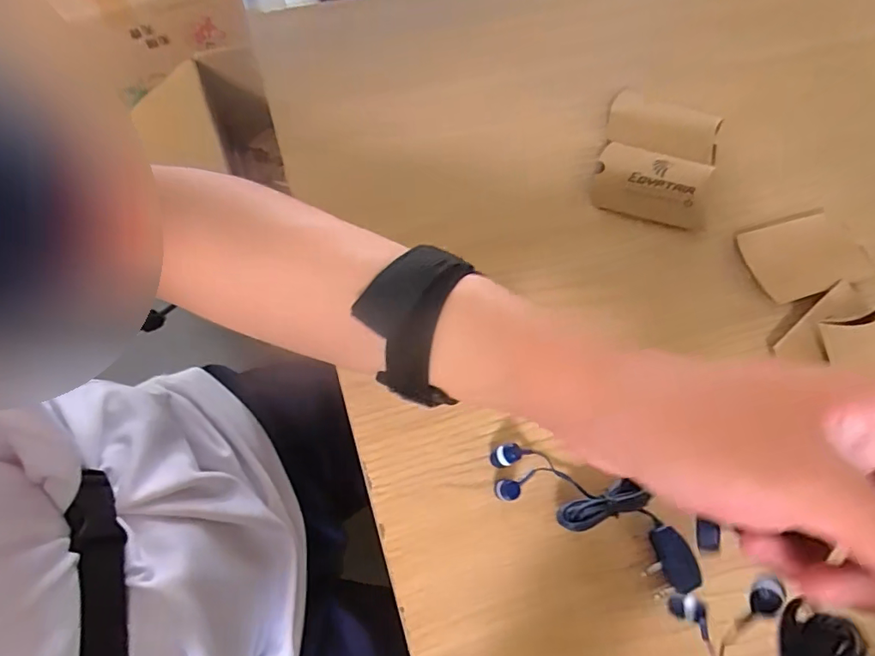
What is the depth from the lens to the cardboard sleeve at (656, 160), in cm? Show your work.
Edges: (673, 105), (644, 221)
Physical size across the view ≈ 9.2 cm
Apparent size = sqrt((673 - 644)^2 + (221 - 105)^2) = 120 px
Focal length ≈ 500 px
Depth = focal length * physical size / apparent size = 500 * 9.2 / 120 = 38.3 cm
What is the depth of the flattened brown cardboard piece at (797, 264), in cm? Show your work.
Edges: (754, 278), (860, 245)
Physical size across the view ≈ 8.1 cm
Apparent size = sqrt((860 - 754)^2 + (278 - 245)^2) = 111 px
Depth = focal length * physical size / apparent size = 500 * 8.1 / 111 = 36.5 cm
